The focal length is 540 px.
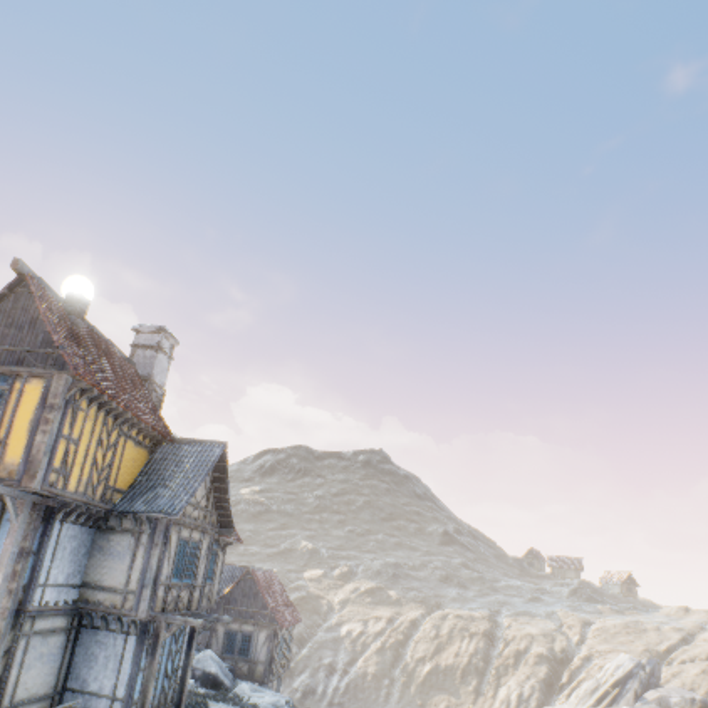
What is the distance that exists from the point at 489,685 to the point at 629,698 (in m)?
17.4

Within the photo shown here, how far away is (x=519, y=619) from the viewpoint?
66.5 meters

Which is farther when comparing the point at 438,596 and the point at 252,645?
the point at 438,596

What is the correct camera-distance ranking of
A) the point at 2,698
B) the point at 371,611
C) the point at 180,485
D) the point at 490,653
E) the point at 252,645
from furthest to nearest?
1. the point at 371,611
2. the point at 490,653
3. the point at 252,645
4. the point at 180,485
5. the point at 2,698

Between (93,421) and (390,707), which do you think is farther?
(390,707)

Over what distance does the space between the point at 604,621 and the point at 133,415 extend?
71.4m

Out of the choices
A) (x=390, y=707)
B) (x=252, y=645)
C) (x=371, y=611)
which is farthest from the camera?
(x=371, y=611)

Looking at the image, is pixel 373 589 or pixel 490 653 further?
pixel 373 589

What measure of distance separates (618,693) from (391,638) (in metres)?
27.7

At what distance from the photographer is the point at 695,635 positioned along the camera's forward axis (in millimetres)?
61520

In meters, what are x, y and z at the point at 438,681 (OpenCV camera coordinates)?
(8.60, 33.93, 52.32)

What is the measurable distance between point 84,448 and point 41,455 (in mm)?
1728

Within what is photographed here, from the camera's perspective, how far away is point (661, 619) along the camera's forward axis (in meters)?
70.6

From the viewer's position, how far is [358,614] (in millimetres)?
66886

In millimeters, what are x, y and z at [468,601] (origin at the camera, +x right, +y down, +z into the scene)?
(16633, 36654, 76058)

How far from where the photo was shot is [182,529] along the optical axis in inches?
671

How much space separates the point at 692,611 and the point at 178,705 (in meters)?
81.7

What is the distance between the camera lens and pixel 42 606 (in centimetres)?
1364

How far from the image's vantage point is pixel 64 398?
44.8ft

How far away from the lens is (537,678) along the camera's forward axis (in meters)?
51.2

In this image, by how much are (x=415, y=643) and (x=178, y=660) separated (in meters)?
49.7

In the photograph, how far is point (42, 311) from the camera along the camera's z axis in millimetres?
14445

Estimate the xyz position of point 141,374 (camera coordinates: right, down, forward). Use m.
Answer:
(-8.59, 0.99, 21.16)
